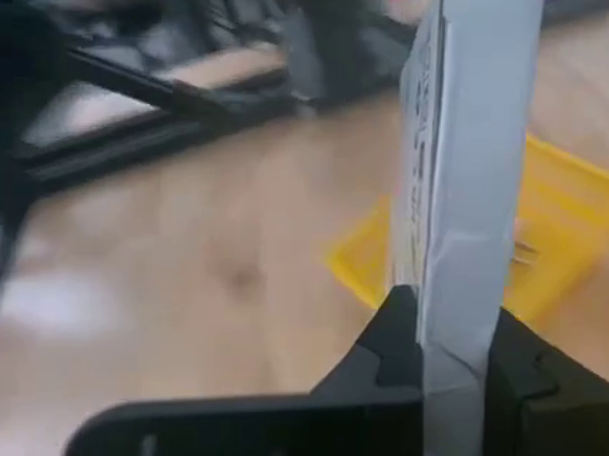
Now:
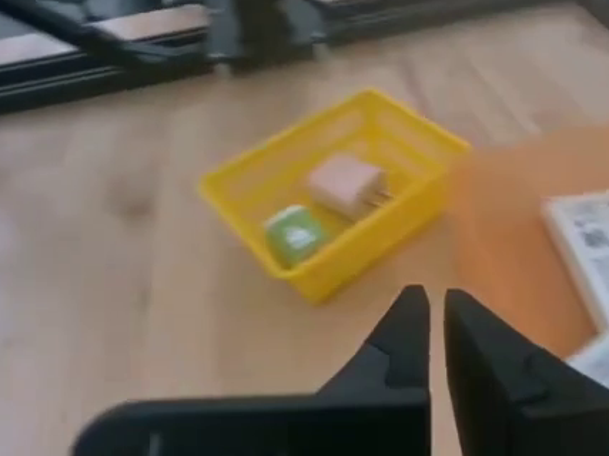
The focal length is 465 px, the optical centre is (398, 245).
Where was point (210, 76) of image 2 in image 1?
[292, 118]
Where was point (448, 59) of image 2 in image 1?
[555, 75]
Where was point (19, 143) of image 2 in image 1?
[110, 208]
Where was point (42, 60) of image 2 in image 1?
[129, 123]
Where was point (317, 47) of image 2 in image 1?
[401, 77]
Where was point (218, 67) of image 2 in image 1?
[301, 108]
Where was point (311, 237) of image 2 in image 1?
hidden
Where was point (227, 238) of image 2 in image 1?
[346, 308]
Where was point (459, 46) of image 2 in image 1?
[564, 59]
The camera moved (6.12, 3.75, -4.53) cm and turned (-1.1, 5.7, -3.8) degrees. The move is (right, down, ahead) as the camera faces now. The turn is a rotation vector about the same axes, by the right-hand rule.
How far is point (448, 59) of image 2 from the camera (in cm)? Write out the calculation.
Match in image 1: (555, 75)
Lens distortion: small
Without the rotation = (555, 75) rotated by (1.1, -5.7, 3.8) degrees = (517, 79)
Disparity in x = 517 − 448 = 69 px
Pixels from centre = 517 − 398 = 119 px
Depth = (focal length × move right − pixels from centre × move ahead) ÷ disparity = (465 × 6.12 − 119 × (-4.53)) ÷ 69 = (2845.8 − (-539.07)) ÷ 69 = 3384.87 ÷ 69 = 49.1 cm
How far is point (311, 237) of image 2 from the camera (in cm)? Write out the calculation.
Match in image 1: hidden, so can't triangulate
Estimated depth ≈ 29.7 cm
